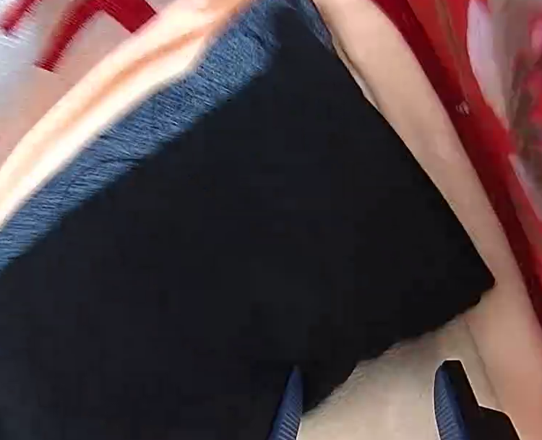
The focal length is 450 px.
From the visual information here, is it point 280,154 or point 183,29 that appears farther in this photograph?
point 183,29

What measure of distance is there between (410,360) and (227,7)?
15.8 centimetres

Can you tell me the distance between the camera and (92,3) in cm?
18.4

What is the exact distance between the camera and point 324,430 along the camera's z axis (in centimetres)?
13.4

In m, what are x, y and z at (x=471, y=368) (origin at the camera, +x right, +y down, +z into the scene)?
(0.058, 0.044, 0.115)

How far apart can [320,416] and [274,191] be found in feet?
0.245

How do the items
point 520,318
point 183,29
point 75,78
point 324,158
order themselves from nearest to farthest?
point 520,318
point 324,158
point 183,29
point 75,78

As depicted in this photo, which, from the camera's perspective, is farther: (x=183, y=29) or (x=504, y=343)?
(x=183, y=29)

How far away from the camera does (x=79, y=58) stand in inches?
8.31

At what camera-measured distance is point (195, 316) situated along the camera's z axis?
14.5 cm

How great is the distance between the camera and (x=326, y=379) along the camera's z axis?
13.1 centimetres

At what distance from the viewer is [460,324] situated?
0.394ft

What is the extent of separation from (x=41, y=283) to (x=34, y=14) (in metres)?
0.125

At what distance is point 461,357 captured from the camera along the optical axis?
118 millimetres

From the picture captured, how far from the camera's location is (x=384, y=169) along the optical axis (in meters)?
0.126

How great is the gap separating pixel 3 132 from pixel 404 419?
0.861 ft

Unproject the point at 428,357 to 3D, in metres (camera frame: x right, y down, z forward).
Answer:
(0.047, 0.042, 0.123)

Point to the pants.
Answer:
[189, 233]
